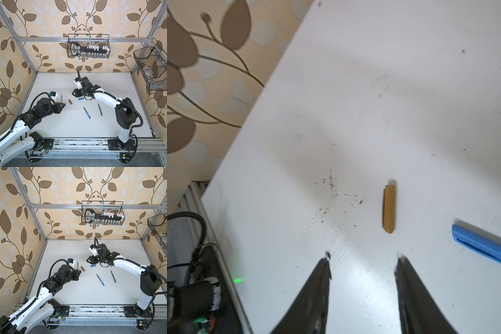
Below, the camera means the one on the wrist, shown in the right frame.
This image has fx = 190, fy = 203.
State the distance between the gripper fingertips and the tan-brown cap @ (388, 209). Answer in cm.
~15.7 cm

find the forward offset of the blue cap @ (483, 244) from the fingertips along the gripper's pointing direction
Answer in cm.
~7.3 cm

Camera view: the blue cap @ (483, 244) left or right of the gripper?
Right

